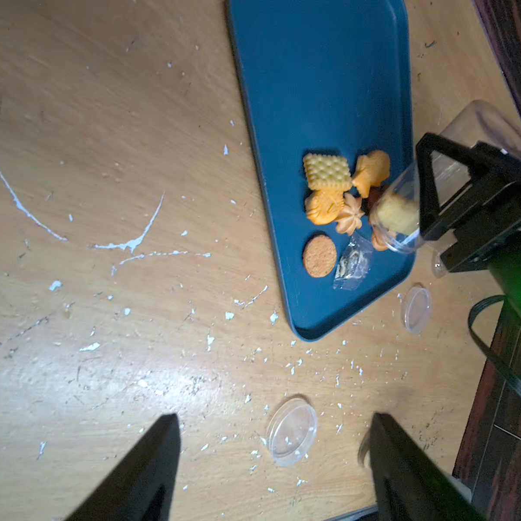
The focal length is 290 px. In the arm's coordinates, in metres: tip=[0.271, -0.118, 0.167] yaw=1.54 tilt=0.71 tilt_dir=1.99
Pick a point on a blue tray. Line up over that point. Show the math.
Blue tray: pixel (316, 81)
Going straight down, the gripper lands at: (142, 304)
Offset right in the picture ≈ 0.165 m
Offset up in the picture ≈ 0.175 m
Picture right, in the arm's axes = (cos(yaw), sin(yaw)) = (cos(1.54), sin(1.54)) = (0.031, 1.000)
Picture up, in the arm's axes = (-sin(yaw), cos(yaw)) = (-1.000, 0.031)
Move = offset right * picture right + offset up * picture up = 0.165 * (0.031, 1.000) + 0.175 * (-1.000, 0.031) = (-0.170, 0.170) m
Goal = tip + move = (0.271, -0.118) + (-0.170, 0.170) = (0.101, 0.052) m
Length of the move = sqrt((-0.170)^2 + 0.170^2) = 0.240 m
Lined up already (within 0.02 m)? 0.240 >= 0.02, so no
